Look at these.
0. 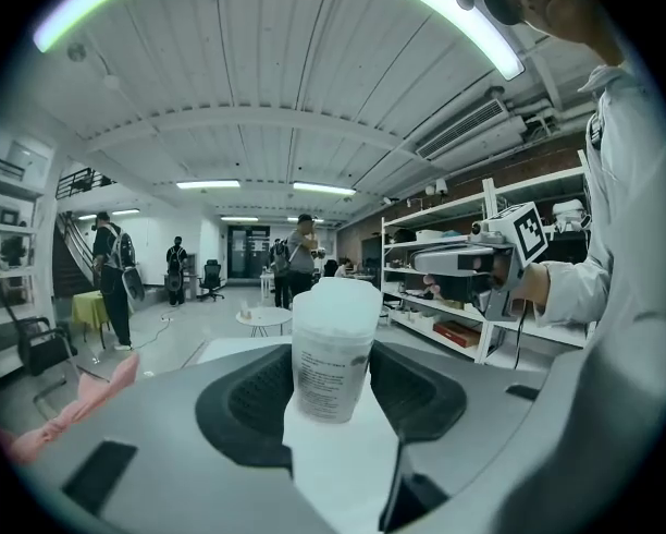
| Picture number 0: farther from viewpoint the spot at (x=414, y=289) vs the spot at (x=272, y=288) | spot at (x=272, y=288) |
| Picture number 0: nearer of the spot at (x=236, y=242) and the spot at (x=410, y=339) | spot at (x=410, y=339) |
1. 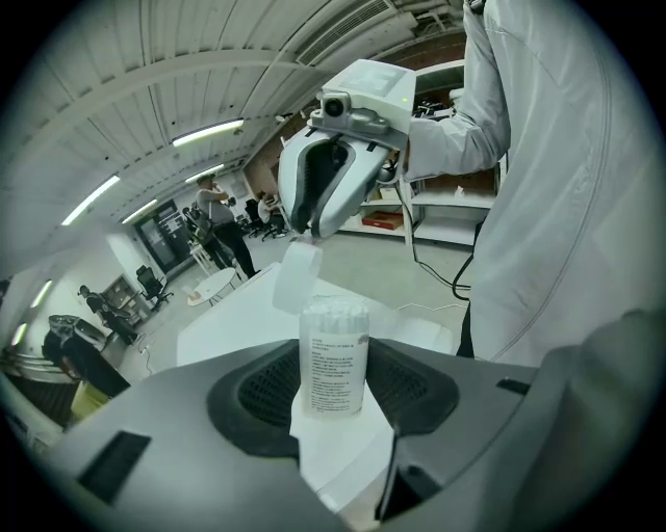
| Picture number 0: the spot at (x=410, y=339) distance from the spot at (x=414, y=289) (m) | 1.07 |
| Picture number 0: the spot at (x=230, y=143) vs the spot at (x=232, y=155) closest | spot at (x=230, y=143) |
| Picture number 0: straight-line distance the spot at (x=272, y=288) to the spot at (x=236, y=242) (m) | 2.33 |
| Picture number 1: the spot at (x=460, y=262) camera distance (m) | 1.53 |
